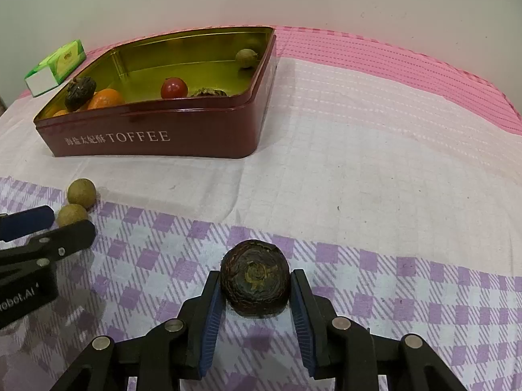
open gripper how much for the dark wrinkled round fruit at (x=256, y=275) (millimeters)? Tell me briefly.
Answer: The dark wrinkled round fruit at (x=256, y=275) is roughly 32mm across.
How much distance separates the camera from the cloth at (x=396, y=179) (millimeters)? Tell me briefly.
Answer: The camera is separated from the cloth at (x=396, y=179) by 161mm.
The dark wrinkled round fruit at (x=256, y=275) is how far from the camera (millimeters)? Answer in a sentence.
Answer: The distance between the camera and the dark wrinkled round fruit at (x=256, y=275) comes out to 109mm.
What's the distance between the dark wrinkled round fruit at (x=256, y=275) and the cloth at (x=396, y=179) (millimeters)? Answer in a sentence.
Answer: A straight line from the dark wrinkled round fruit at (x=256, y=275) to the cloth at (x=396, y=179) would be 128mm long.
